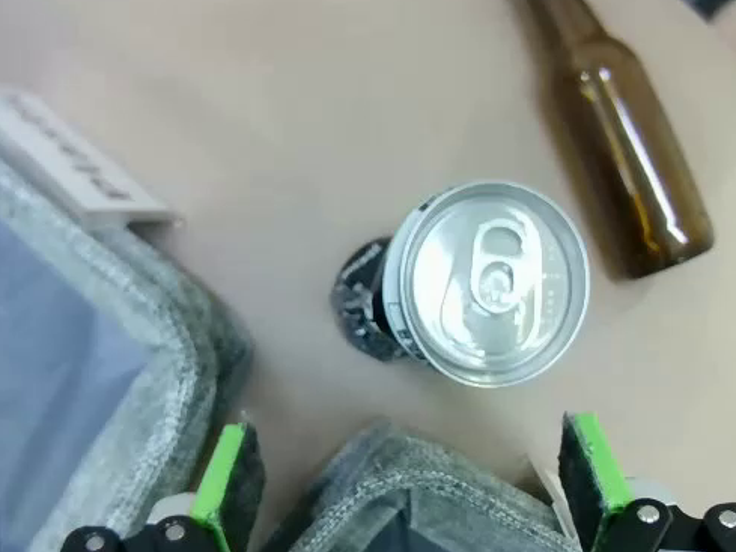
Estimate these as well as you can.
(1) Find the depth of the table at pixel (291, 41). Answer in cm.
Solution: 27.3 cm.
(2) I'd like to know which is nearer the camera: pixel (169, 361) or pixel (277, 301).
Solution: Pixel (169, 361).
(3) Estimate depth: pixel (569, 39). Answer in cm.
Solution: 24.8 cm.
(4) What's the camera depth reading for pixel (155, 66)? Answer in cm.
Solution: 26.5 cm.
(5) In terms of distance to the camera, which is greater: pixel (572, 285) or pixel (149, 200)?
Solution: Pixel (149, 200).
(6) Not the pixel distance, the real one: how far is the table at pixel (291, 41) from pixel (169, 361)? Answer in cm.
Solution: 19.4 cm.
